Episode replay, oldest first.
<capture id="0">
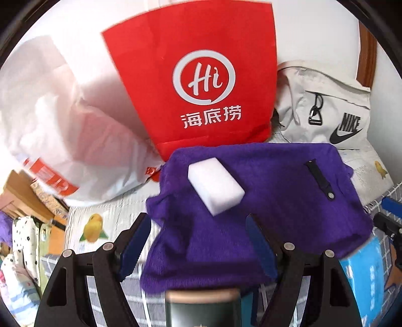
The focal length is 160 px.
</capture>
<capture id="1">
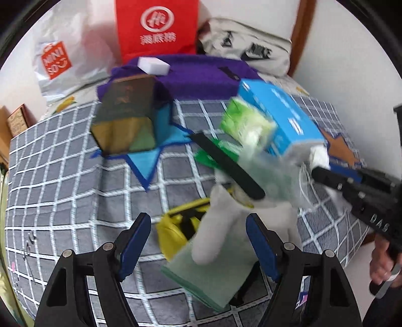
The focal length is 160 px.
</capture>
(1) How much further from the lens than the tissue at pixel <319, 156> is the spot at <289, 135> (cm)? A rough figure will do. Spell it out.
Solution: Three centimetres.
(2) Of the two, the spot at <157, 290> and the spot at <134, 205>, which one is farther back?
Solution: The spot at <134, 205>.
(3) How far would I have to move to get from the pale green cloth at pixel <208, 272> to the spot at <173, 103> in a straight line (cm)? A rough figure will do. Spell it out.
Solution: Twenty-six centimetres.
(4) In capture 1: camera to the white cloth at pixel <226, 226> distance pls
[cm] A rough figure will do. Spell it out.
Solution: Ten centimetres.
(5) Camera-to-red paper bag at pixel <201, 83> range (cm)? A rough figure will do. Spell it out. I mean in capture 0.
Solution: Nineteen centimetres.
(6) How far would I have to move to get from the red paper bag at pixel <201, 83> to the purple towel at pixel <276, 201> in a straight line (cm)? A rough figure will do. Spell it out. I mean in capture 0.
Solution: Twenty-one centimetres.
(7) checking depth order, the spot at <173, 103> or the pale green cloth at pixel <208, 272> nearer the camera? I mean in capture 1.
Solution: The pale green cloth at pixel <208, 272>.
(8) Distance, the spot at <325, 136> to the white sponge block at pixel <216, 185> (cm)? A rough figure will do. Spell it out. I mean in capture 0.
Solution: Twenty-five centimetres.
